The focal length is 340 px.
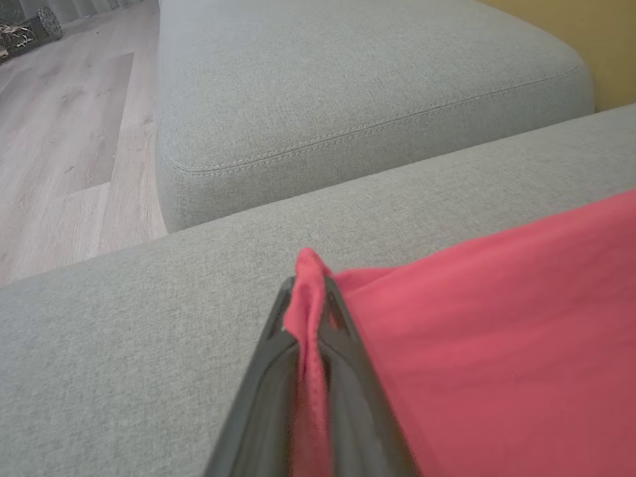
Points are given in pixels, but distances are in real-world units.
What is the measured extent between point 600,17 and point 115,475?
65.9cm

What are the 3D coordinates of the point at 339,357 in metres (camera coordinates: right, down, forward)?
(0.005, 0.026, 0.073)

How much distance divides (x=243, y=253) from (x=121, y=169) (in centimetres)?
98.0

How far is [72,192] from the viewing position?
95.5cm

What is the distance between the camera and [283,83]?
0.400 metres

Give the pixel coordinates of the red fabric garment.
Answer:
[559,326]

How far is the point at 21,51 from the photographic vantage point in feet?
7.094

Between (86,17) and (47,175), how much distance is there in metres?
2.400

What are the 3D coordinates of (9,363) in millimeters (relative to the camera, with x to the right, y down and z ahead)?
(-170, 69, 173)

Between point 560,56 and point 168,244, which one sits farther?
point 560,56

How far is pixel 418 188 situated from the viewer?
236 millimetres

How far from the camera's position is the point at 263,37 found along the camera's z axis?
49.5 centimetres

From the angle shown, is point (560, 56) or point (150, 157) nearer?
point (560, 56)

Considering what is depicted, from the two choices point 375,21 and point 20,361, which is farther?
point 375,21

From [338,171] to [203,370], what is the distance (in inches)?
10.34

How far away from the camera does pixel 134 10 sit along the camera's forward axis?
2525 mm

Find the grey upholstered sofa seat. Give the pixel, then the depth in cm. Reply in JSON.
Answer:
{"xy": [71, 367], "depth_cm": 16.5}

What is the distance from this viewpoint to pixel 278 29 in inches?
19.91

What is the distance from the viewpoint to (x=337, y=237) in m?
0.207
